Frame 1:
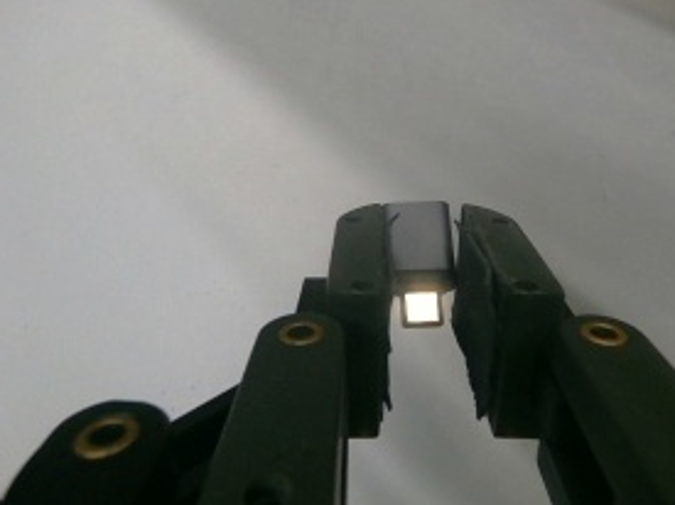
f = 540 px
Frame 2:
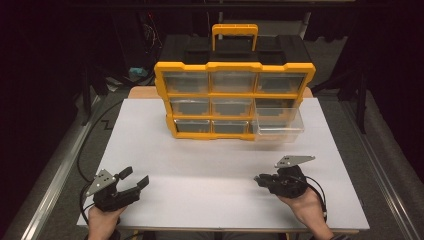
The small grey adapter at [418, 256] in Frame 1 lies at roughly 0.096 m from the camera.
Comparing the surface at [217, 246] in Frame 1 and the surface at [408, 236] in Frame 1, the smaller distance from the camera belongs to the surface at [408, 236] in Frame 1.
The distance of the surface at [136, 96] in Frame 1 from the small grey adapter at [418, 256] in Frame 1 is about 0.168 m.
